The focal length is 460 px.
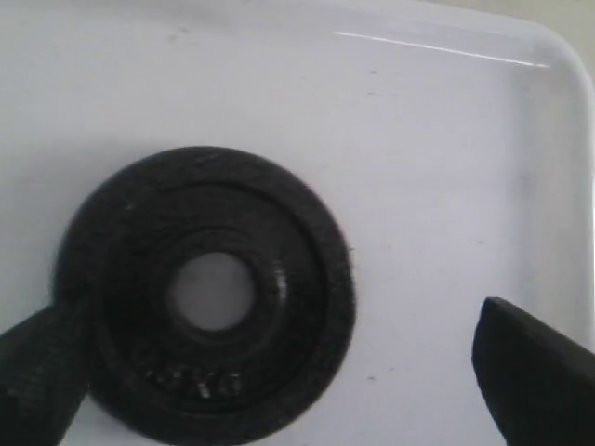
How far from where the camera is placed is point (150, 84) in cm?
14.9

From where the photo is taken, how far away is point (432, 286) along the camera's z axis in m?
0.166

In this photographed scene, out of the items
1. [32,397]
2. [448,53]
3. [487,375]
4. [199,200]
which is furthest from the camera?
[448,53]

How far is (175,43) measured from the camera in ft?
0.496

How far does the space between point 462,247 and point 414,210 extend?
0.023 m

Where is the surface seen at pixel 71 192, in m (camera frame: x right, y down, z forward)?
(-0.069, -0.003, 0.142)

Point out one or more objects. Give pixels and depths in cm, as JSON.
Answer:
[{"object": "black plate", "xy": [205, 297], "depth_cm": 14.5}, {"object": "white tray", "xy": [418, 139], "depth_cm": 16.9}]

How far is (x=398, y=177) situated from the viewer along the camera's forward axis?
6.54 inches

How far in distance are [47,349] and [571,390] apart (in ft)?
0.332

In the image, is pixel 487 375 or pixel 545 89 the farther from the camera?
pixel 545 89

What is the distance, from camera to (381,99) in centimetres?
16.6

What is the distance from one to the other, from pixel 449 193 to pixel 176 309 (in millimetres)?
104

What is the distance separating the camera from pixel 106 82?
5.75 inches

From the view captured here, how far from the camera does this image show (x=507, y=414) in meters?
0.105

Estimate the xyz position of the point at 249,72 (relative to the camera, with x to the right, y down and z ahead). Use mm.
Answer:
(-16, -44, 156)

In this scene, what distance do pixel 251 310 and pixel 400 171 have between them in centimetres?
7.3

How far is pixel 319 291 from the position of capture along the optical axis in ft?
0.471
